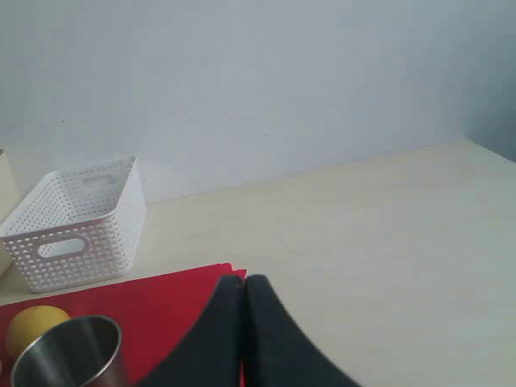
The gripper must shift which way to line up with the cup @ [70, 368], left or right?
left
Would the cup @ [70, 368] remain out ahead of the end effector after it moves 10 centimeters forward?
yes
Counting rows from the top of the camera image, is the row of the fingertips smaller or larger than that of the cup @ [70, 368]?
smaller
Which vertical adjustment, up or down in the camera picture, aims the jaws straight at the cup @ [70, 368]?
down
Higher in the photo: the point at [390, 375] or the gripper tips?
the gripper tips
